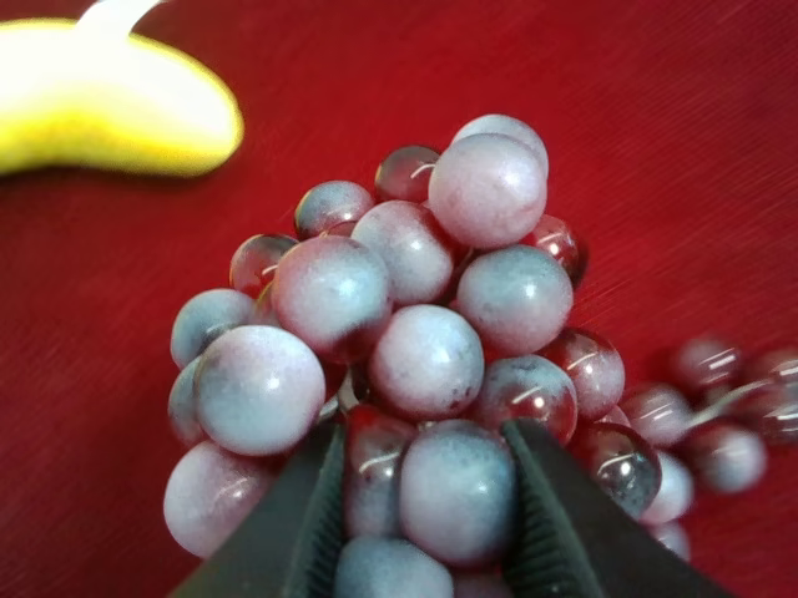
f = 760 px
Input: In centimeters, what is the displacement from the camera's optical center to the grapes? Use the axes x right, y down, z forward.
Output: 0.1, 0.9, 10.7
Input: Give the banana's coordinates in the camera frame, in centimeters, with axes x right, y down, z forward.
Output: -9.0, -6.1, 24.0
